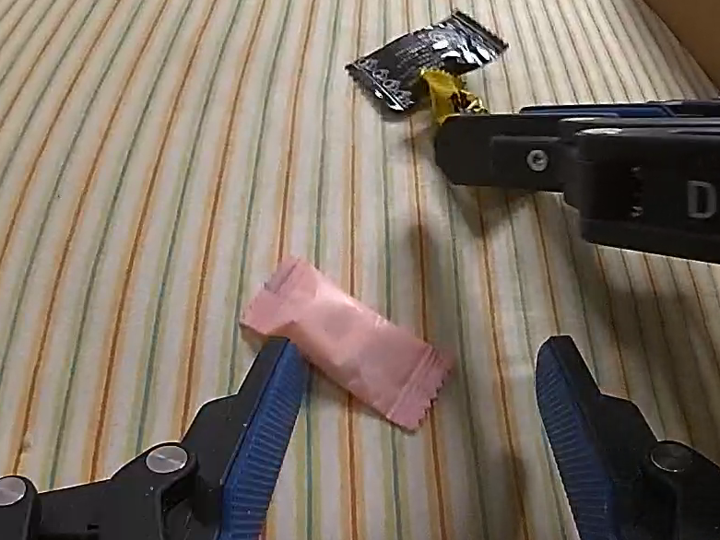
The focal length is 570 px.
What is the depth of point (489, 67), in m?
0.21
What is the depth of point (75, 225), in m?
0.12
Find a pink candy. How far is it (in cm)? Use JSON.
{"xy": [348, 343], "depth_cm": 12.5}
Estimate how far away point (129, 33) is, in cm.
16.9
